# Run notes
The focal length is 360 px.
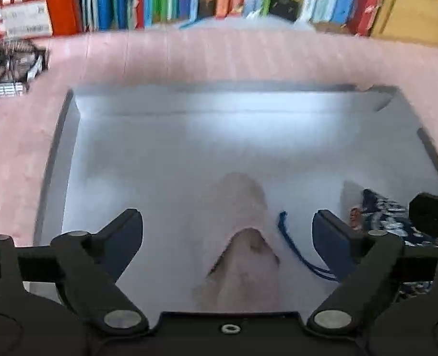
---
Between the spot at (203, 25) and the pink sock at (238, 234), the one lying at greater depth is the spot at (203, 25).
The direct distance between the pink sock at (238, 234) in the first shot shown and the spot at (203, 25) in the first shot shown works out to 30 centimeters.
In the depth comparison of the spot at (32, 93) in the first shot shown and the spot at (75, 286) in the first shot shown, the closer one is the spot at (75, 286) in the first shot shown.
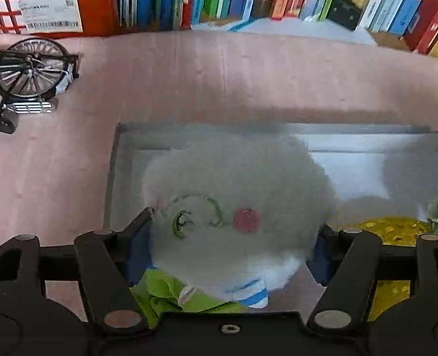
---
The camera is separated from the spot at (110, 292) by 7 centimeters.
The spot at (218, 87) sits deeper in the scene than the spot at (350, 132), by 4 centimeters.
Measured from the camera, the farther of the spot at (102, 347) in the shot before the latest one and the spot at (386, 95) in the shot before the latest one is the spot at (386, 95) in the shot before the latest one.
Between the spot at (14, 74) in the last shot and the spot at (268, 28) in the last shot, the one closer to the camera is the spot at (14, 74) in the last shot.
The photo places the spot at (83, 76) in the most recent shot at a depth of 28 centimeters.
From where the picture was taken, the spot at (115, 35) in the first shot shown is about 36 centimeters away.
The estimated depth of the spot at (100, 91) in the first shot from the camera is 27 centimeters.
